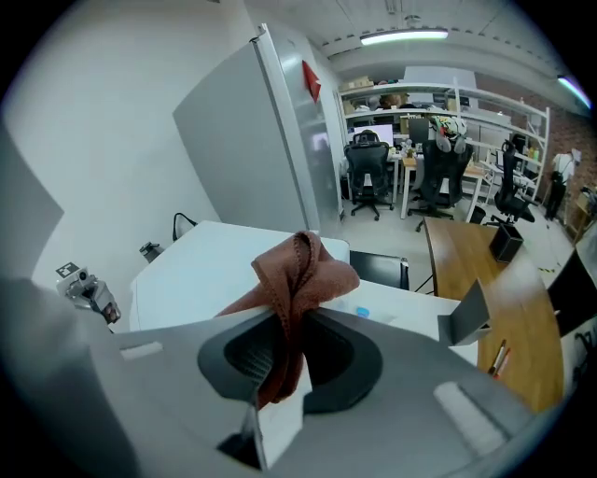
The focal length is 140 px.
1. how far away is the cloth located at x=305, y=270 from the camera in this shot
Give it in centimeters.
~10.2 cm
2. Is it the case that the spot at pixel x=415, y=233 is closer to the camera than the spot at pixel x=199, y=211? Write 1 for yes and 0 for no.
0
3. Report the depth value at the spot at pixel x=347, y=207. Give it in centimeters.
~225.2 cm
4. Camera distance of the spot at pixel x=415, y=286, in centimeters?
~104.0 cm
